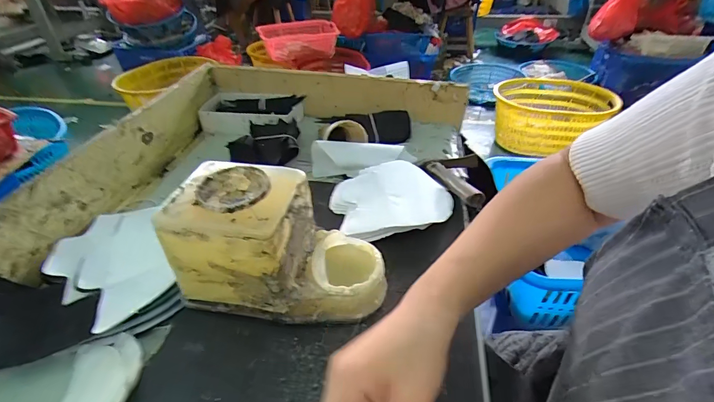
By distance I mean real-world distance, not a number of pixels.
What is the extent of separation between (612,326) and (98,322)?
0.43 meters

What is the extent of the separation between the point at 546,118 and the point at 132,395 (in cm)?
227.6

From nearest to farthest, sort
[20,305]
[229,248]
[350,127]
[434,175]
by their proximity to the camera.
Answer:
[229,248]
[20,305]
[434,175]
[350,127]

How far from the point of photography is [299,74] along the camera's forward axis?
2.535ft

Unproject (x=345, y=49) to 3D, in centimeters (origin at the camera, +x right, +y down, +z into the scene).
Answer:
(-8.7, -110.0, 275.2)

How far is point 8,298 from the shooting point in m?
0.40

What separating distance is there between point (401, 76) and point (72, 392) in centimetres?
70.3

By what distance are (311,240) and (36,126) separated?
229.9 centimetres

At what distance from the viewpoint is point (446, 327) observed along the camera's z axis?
23.6 cm

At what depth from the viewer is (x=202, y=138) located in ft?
2.52

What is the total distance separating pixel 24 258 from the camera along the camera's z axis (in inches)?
17.36

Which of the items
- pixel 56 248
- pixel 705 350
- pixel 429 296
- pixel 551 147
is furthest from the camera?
pixel 551 147

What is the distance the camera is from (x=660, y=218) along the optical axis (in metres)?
0.19

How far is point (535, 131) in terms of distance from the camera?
220.3 centimetres

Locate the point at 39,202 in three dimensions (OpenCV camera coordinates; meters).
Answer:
(-0.378, 0.001, 0.450)

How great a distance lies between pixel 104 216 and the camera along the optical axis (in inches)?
20.97

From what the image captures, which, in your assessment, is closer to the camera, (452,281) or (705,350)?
(705,350)

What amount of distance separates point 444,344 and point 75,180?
514 millimetres

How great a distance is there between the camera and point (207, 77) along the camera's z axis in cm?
79.2

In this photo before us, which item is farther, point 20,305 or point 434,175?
point 434,175

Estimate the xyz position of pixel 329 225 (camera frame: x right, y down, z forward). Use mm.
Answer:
(-38, 33, 518)

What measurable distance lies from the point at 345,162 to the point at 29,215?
406mm
